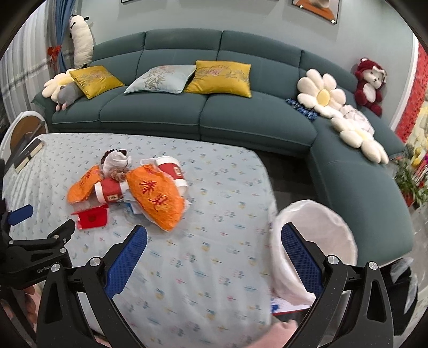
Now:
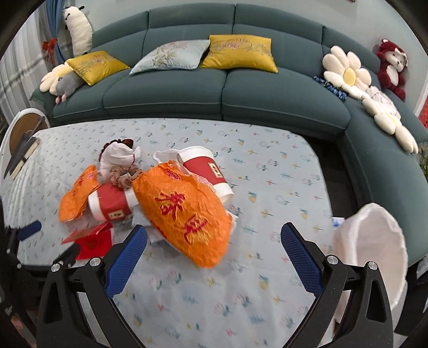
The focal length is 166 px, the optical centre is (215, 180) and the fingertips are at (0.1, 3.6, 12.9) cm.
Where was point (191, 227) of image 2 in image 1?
[158, 200]
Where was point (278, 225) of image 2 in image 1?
[220, 210]
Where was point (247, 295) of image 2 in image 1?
[194, 254]
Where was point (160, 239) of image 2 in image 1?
[140, 212]
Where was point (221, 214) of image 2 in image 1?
[176, 194]
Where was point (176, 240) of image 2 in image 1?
[149, 209]
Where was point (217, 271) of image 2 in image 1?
[174, 236]
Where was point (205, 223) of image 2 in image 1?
[166, 199]
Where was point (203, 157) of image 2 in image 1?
[171, 163]
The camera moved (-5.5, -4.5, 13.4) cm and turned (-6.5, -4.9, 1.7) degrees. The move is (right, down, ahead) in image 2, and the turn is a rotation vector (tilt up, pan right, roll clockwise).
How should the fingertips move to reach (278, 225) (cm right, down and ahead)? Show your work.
In image 1: (220, 210)
Lens distortion: too large to triangulate
Depth by eye ≈ 24.4 cm
Right of the camera ≈ 10.0 cm
Down from the camera ≈ 7.2 cm
Offset = (right, down, depth) - fingertips = (10.0, 7.2, 24.4) - (0.1, 3.6, 12.9) = (9.9, 3.6, 11.5) cm
Would closing now pinch that exact spot? no
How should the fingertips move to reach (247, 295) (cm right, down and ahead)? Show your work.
In image 1: (194, 254)
Lens distortion: too large to triangulate
Depth by eye ≈ 18.3 cm
Right of the camera ≈ 4.4 cm
Down from the camera ≈ 15.6 cm
Offset = (right, down, depth) - fingertips = (4.4, 15.6, 18.3) - (0.1, 3.6, 12.9) = (4.3, 12.0, 5.4) cm
Would closing now pinch that exact spot? no
